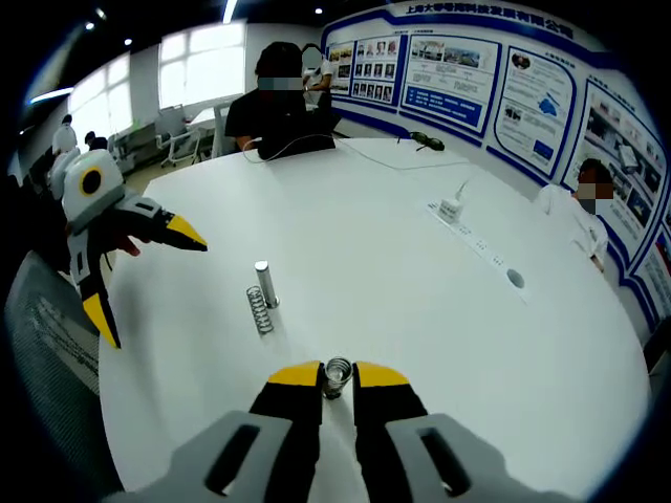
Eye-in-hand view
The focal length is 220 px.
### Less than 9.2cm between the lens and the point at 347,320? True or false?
False.

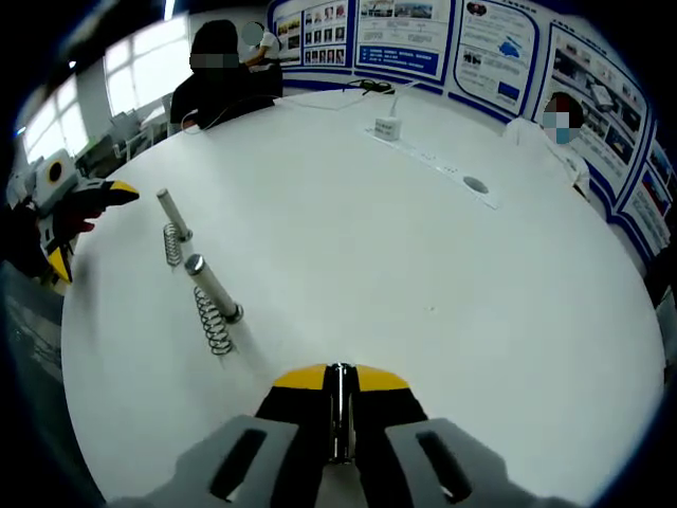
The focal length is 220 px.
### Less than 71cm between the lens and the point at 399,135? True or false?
True.

